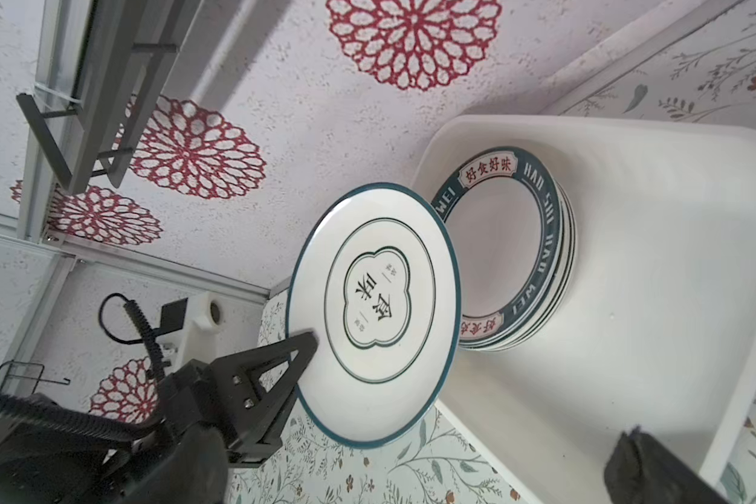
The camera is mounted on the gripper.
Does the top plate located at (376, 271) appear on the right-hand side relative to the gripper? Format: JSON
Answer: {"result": false}
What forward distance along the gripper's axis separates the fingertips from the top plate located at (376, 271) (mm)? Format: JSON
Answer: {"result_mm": 219}
